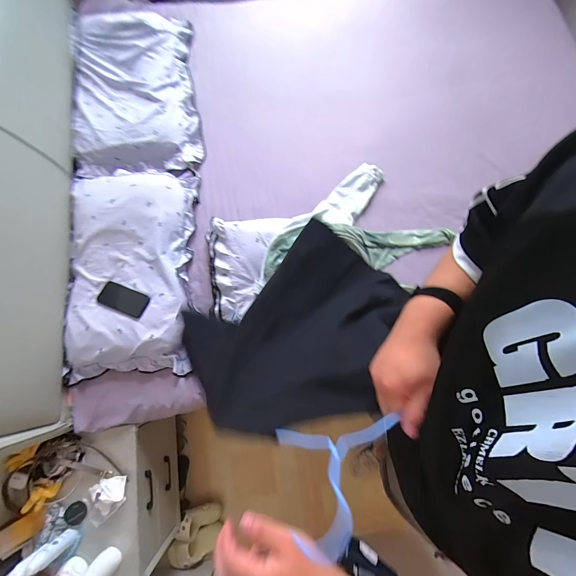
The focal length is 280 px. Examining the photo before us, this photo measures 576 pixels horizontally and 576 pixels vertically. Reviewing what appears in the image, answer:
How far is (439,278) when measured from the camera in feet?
1.327

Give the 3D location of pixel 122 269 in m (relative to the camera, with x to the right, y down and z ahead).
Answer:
(-0.580, -0.064, 0.990)

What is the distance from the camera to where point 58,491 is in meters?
0.895

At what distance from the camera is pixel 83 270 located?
0.972 meters

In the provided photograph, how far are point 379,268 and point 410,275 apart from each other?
0.363ft

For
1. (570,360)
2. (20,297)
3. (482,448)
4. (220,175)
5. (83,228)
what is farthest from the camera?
(220,175)

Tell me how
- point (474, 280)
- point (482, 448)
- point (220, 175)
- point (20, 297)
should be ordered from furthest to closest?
1. point (220, 175)
2. point (20, 297)
3. point (474, 280)
4. point (482, 448)

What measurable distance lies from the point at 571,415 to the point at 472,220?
10.59 inches

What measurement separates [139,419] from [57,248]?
64.5 cm

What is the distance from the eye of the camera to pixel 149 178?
1.060 metres

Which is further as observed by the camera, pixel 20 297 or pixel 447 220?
pixel 447 220

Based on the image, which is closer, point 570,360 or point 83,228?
point 570,360

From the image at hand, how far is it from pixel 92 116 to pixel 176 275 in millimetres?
774

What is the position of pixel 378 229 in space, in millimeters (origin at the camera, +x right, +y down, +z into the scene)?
(353, -228, 1097)

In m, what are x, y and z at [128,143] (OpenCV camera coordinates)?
(-0.626, -0.568, 1.108)

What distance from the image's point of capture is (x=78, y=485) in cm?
90.3

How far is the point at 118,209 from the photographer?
1.011 metres

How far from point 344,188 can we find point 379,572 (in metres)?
1.080

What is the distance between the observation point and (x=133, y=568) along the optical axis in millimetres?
850

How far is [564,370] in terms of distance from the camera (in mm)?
210

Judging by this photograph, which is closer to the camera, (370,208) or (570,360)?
(570,360)

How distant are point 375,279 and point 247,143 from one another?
0.941 meters

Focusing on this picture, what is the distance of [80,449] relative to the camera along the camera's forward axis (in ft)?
3.034
